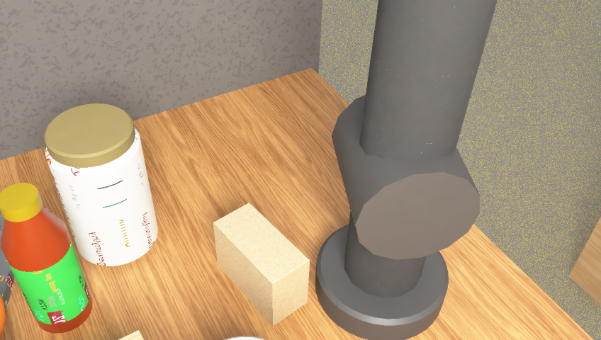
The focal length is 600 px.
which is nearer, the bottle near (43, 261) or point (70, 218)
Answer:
The bottle near (43, 261).
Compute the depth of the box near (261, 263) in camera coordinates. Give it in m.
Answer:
0.531 m.
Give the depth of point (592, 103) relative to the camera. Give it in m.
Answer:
2.117 m.
